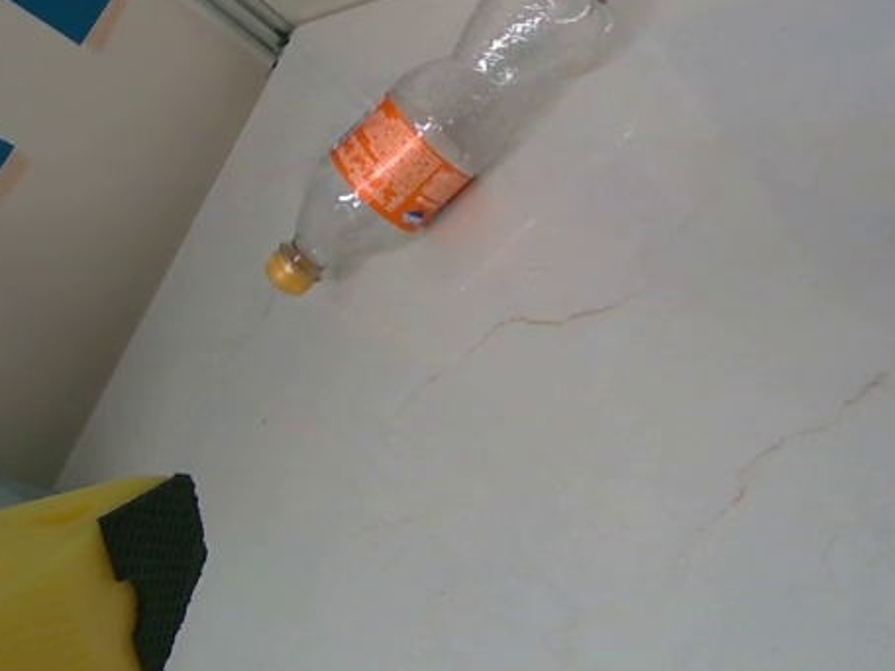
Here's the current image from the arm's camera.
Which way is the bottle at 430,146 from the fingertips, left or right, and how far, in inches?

Left 3.0 inches

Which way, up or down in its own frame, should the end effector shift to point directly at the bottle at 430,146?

Down

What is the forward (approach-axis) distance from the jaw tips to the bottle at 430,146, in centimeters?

33.3 centimeters

